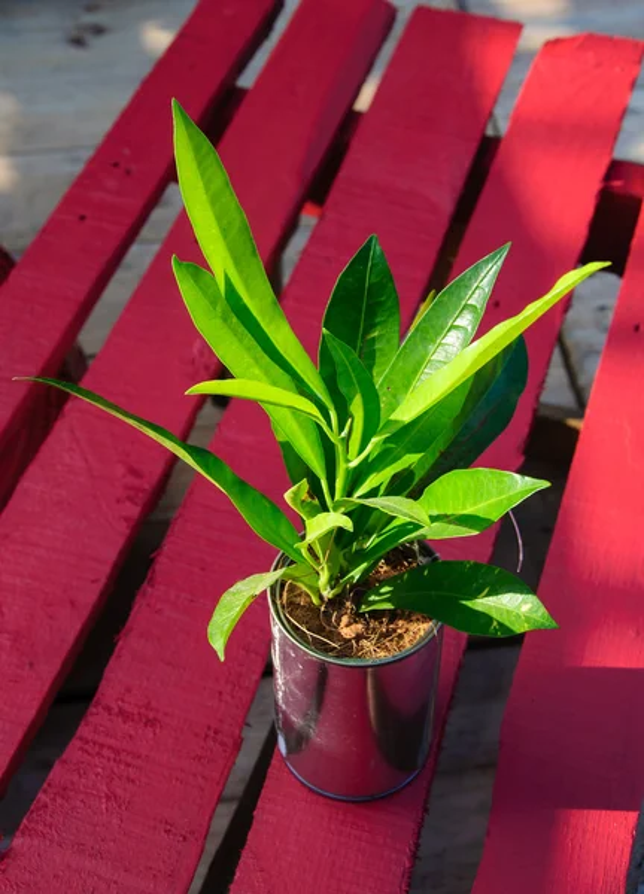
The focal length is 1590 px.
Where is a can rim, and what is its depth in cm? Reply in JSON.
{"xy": [333, 659], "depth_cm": 77.5}
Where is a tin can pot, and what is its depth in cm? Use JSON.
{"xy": [352, 711], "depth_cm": 80.6}
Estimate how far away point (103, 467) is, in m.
1.014
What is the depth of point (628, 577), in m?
0.957
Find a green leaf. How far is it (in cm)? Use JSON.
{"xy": [233, 243], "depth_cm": 73.1}
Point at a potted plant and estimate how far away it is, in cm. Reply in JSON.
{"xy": [358, 486], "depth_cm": 77.2}
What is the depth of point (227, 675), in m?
0.920
